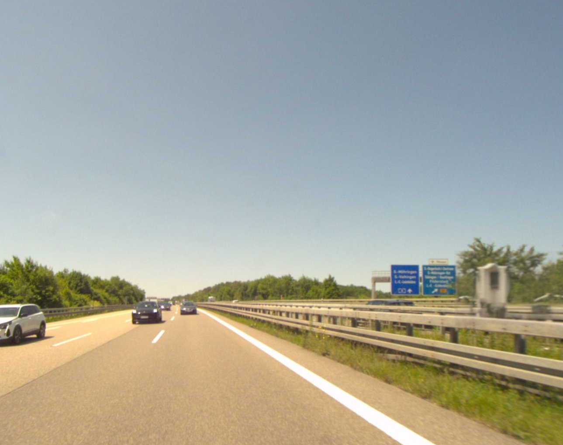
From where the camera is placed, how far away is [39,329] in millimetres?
15441

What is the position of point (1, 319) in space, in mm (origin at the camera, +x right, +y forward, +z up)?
(-10817, 13094, -3559)

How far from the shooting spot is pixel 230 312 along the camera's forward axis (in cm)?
3593

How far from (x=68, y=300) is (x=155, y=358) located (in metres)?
49.1

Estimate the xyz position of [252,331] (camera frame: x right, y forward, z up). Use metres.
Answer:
(-1.48, 18.75, -5.23)

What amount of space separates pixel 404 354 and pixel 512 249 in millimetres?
36502

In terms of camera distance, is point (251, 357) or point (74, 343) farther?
point (74, 343)

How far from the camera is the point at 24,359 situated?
33.5 ft

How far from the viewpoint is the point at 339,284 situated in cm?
7518

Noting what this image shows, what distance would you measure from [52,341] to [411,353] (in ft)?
47.9

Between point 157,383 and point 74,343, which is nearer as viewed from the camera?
point 157,383

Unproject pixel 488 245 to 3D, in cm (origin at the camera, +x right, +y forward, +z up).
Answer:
(1702, 3956, -248)

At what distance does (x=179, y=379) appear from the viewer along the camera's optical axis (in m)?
7.65

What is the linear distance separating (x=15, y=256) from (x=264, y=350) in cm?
3996

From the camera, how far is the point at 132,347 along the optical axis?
12.9 m

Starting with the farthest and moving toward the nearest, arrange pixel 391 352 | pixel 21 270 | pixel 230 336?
pixel 21 270, pixel 230 336, pixel 391 352

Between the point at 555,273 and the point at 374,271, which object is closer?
the point at 555,273

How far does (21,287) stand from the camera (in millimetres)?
35881

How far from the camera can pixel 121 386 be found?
22.7 feet

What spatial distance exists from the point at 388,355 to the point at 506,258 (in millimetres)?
32306

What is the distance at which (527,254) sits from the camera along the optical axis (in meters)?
38.6

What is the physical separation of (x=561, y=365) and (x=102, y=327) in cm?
2314

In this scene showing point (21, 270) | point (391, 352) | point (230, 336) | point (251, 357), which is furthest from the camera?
point (21, 270)
